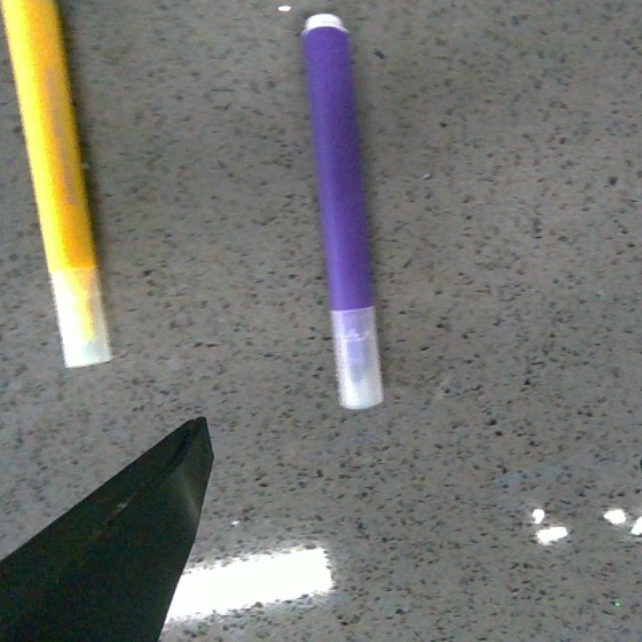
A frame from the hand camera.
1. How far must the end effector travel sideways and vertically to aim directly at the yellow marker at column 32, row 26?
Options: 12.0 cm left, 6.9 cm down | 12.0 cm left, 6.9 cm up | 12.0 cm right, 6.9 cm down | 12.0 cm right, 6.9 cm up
12.0 cm left, 6.9 cm up
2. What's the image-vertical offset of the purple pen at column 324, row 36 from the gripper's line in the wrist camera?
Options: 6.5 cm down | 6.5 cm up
6.5 cm up
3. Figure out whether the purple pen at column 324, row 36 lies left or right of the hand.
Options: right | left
left
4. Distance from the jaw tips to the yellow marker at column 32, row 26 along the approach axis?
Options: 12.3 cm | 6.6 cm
12.3 cm
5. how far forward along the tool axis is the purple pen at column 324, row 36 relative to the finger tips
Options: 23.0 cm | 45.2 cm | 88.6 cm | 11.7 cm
11.7 cm
